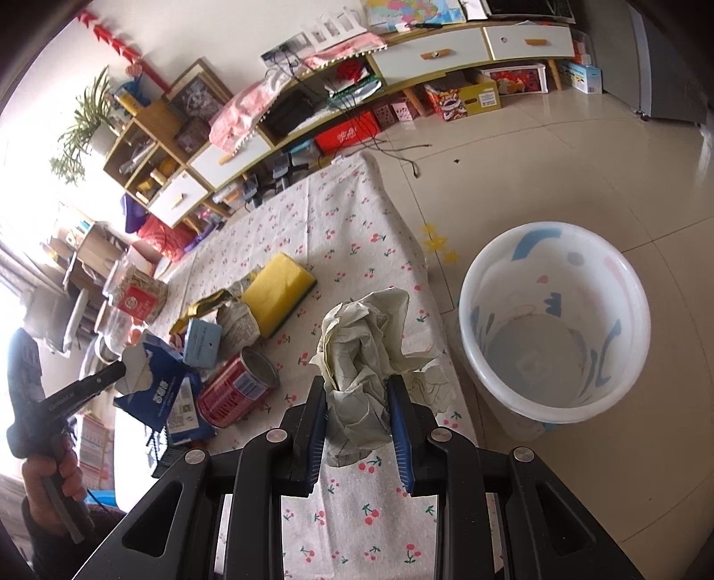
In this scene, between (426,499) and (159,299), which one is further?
(159,299)

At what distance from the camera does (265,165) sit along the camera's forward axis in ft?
3.65

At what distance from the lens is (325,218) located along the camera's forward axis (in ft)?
1.16

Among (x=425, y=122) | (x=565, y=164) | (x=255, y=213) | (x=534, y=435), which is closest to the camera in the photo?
(x=534, y=435)

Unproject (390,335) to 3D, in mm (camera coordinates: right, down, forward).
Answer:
(14, 10, 121)

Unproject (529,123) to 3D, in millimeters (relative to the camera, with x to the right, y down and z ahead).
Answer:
(641, -719, 699)

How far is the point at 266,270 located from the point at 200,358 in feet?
0.42

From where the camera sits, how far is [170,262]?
154.7 centimetres

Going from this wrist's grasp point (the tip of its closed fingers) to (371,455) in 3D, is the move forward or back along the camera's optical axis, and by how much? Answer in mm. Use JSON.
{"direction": "forward", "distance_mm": 68}

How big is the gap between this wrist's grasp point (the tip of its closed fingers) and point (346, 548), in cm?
15.7

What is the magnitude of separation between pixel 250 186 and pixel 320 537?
4.286 feet

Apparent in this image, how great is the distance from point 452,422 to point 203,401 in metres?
0.24

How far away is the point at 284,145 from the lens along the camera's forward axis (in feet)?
3.32

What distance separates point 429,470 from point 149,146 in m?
1.48

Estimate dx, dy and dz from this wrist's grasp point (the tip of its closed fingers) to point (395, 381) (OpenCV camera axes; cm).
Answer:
(1.3, -1.0, -2.3)

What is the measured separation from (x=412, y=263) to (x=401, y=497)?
0.22 m

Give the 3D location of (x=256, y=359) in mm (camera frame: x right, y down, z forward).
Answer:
(-105, 46, 266)

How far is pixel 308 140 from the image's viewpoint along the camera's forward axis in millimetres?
1048

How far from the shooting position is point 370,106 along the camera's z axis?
959 mm

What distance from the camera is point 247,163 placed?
1049mm

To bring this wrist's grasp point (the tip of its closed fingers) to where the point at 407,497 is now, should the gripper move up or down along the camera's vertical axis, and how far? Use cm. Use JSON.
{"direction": "down", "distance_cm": 10.2}

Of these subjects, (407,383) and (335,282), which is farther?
(335,282)

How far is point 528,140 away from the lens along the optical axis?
2.194 ft

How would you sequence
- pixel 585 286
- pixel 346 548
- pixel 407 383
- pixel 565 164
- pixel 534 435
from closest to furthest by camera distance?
pixel 407 383
pixel 346 548
pixel 585 286
pixel 534 435
pixel 565 164

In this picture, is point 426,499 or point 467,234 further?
point 467,234

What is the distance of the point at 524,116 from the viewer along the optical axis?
0.72 m

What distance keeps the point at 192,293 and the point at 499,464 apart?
535 mm
